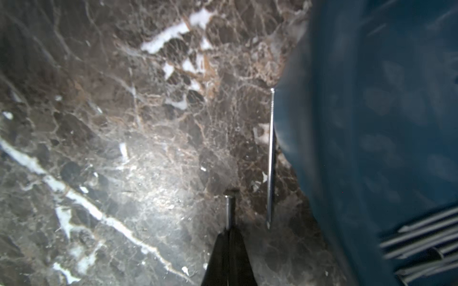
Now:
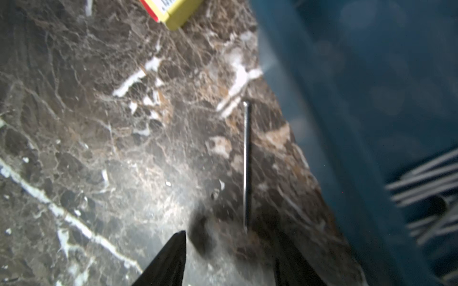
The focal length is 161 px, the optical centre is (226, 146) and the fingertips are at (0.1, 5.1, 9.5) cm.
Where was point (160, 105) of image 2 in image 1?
[204, 74]
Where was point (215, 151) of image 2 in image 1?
[263, 139]
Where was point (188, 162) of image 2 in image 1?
[229, 148]
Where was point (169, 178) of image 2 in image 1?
[205, 163]
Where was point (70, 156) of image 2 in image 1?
[75, 119]
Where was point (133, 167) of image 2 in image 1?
[162, 144]
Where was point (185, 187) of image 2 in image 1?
[223, 175]
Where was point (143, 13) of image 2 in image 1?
out of view
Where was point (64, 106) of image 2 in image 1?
[67, 51]
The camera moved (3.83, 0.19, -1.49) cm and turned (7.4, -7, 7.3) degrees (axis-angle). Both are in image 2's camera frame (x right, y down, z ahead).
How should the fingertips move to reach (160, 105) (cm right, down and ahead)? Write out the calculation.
Match in image 1: (204, 74)
Lens distortion: small
With the camera's turn undone = (204, 74) rotated by (-7.4, 7, -7.3) degrees = (217, 100)
Disparity in x = 217 - 160 = 57 px
Pixels from centre = 217 - 226 = -9 px
Depth = (focal length * move right - pixels from centre * move ahead) / disparity = (161 * 3.83 - (-9) * (-1.49)) / 57 = (616.63 - 13.41) / 57 = 603.22 / 57 = 10.6 cm
Right of the camera ~ -4.4 cm
Down from the camera ~ -2.5 cm
Offset = (right, down, depth) - fingertips = (-4.4, -2.5, 10.6) - (0.1, 5.1, 9.5) = (-4.5, -7.6, 1.1) cm
Between the fingers? no
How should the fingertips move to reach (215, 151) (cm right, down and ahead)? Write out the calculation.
Match in image 1: (263, 139)
Lens distortion: small
With the camera's turn undone = (263, 139) rotated by (-7.4, 7, -7.3) degrees = (285, 154)
Disparity in x = 285 - 215 = 70 px
Pixels from centre = 285 - 226 = 59 px
Depth = (focal length * move right - pixels from centre * move ahead) / disparity = (161 * 3.83 - 59 * (-1.49)) / 70 = (616.63 - (-87.91)) / 70 = 704.54 / 70 = 10.1 cm
Right of the camera = (x - centre x) * depth / focal length = (215 - 226) * 10.1 / 161 = -0.7 cm
Down from the camera = (y - centre y) * depth / focal length = (151 - 146) * 10.1 / 161 = 0.3 cm
Offset = (right, down, depth) - fingertips = (-0.7, 0.3, 10.1) - (0.1, 5.1, 9.5) = (-0.8, -4.8, 0.6) cm
Between the fingers? no
